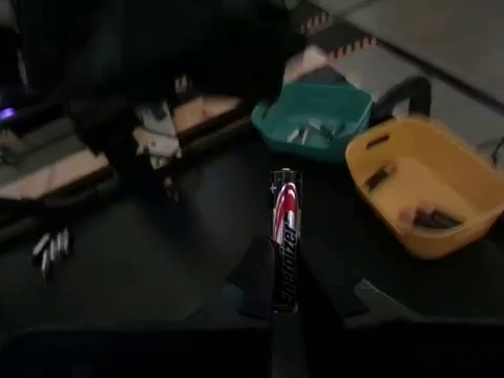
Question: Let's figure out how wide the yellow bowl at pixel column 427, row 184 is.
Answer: Approx. 0.162 m

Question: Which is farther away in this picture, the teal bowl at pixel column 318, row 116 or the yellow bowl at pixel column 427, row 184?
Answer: The teal bowl

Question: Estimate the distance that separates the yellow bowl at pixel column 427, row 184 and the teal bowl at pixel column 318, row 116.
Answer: Approx. 0.199 m

